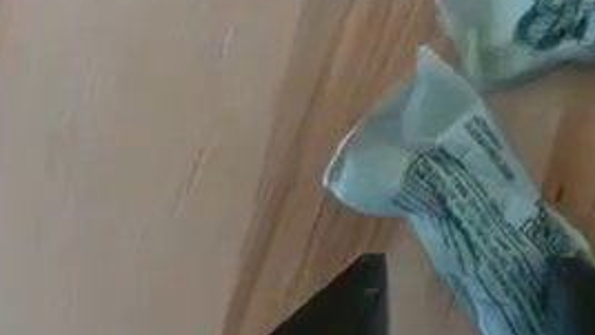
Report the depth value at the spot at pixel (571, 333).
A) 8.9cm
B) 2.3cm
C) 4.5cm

A

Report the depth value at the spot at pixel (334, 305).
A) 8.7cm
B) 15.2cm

A

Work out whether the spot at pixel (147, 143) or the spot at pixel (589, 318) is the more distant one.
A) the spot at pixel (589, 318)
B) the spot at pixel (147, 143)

B

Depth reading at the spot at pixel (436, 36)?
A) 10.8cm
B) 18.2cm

A

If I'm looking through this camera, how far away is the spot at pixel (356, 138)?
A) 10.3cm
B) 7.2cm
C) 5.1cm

A

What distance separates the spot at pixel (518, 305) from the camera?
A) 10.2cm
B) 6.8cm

A

